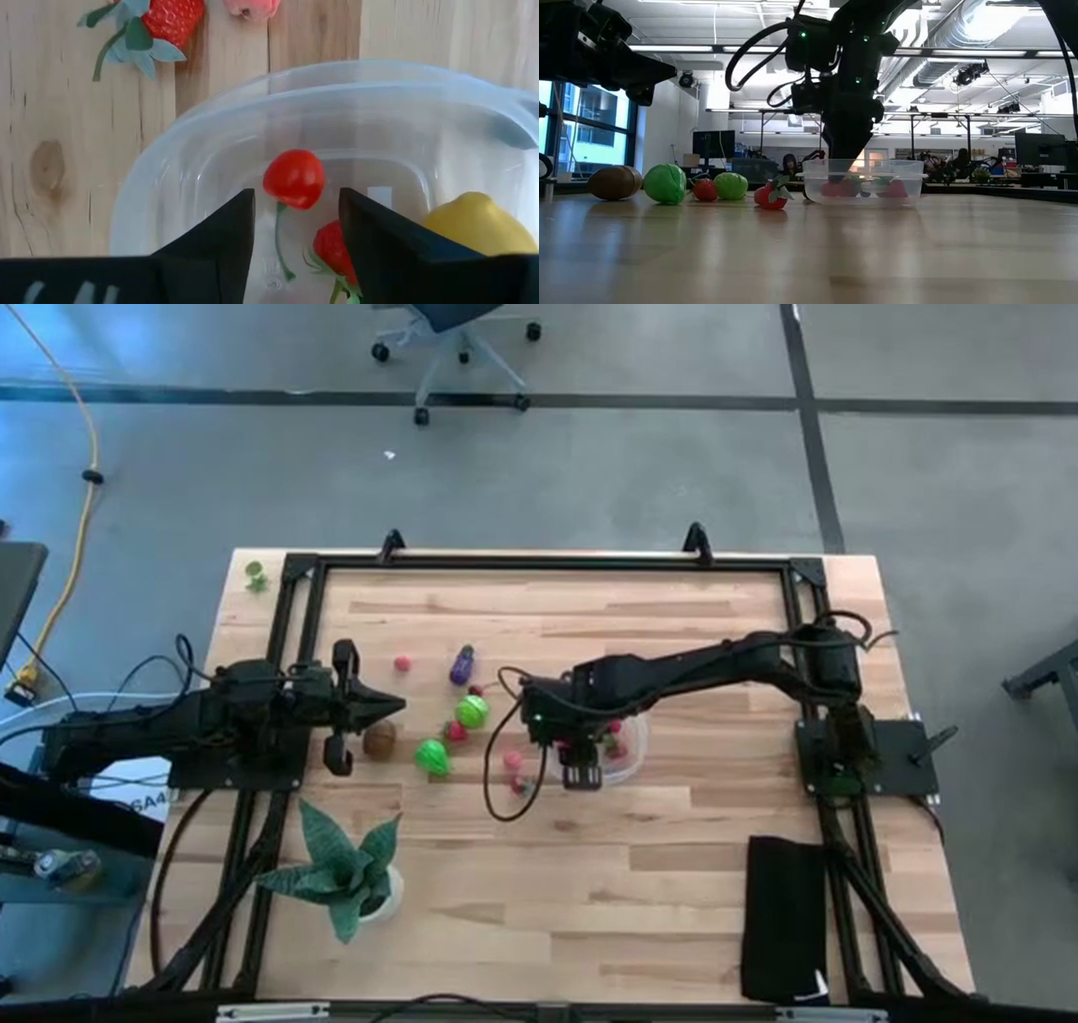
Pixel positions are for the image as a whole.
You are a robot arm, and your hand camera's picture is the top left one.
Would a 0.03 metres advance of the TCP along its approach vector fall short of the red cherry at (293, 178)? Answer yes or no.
No
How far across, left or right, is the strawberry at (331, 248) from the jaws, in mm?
Right: 18 millimetres
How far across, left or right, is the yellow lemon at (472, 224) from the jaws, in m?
Right: 0.058 metres
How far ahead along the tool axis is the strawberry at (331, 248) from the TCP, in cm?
0.9 centimetres
